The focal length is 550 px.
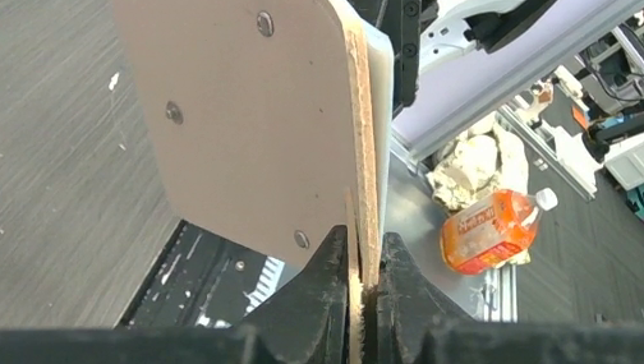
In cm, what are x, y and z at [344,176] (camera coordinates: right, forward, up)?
(0.6, 14.1, 0.1)

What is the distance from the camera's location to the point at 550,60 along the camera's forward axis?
0.80 meters

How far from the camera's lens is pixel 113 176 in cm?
60.3

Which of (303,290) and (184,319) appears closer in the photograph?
(303,290)

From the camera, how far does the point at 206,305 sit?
596 mm

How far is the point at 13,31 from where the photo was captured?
61.2 centimetres

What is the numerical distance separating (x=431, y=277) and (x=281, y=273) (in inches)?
11.41

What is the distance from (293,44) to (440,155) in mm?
889

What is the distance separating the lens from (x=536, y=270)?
2.79 metres

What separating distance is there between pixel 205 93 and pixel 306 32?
58mm

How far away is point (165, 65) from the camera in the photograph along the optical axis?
18.4cm

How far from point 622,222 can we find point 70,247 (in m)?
4.34

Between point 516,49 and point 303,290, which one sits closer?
point 303,290

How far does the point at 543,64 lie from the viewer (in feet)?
2.65

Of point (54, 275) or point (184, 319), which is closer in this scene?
point (54, 275)

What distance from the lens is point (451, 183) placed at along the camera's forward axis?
97.0 cm

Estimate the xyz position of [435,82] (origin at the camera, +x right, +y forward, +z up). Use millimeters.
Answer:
(189, 900, 166)

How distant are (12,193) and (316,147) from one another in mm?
475

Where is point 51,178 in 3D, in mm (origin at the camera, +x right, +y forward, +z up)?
(-261, 559, 4)

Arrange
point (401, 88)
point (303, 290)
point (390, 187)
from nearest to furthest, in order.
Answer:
point (303, 290)
point (401, 88)
point (390, 187)

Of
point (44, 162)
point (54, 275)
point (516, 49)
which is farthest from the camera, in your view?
point (516, 49)

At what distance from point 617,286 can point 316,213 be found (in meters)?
3.80

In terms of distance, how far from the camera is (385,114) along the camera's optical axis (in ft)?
0.41
